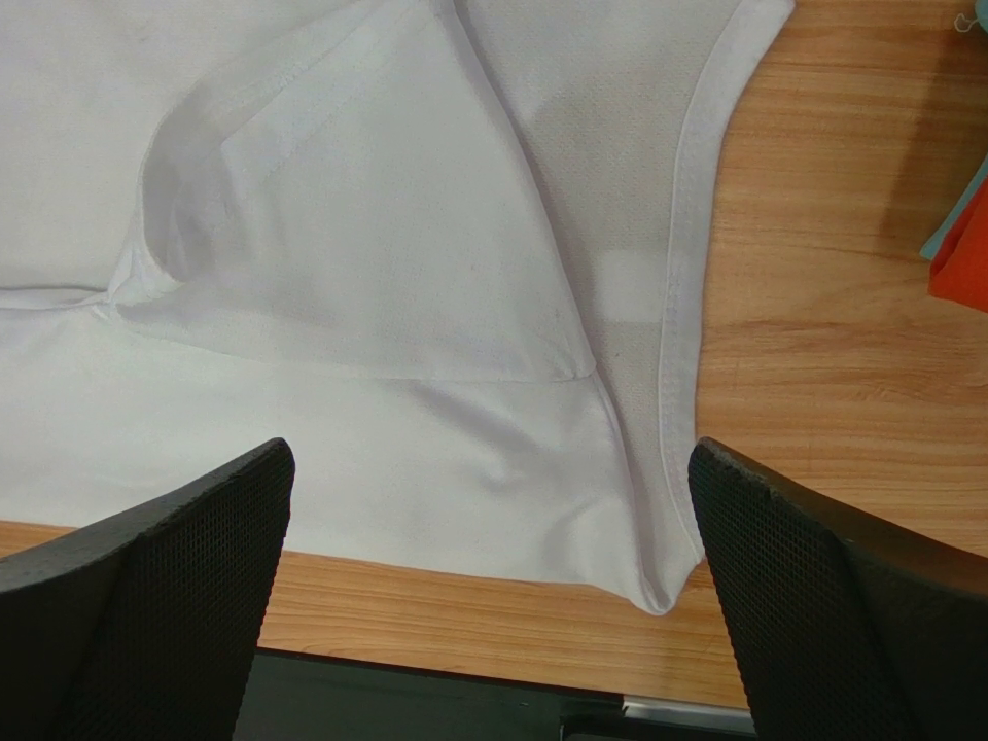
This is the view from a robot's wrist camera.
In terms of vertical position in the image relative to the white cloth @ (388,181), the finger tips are further down.
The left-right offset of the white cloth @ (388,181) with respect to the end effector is 0.038 m to the left.
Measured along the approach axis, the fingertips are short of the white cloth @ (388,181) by 0.119 m.
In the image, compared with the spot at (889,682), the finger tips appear higher.
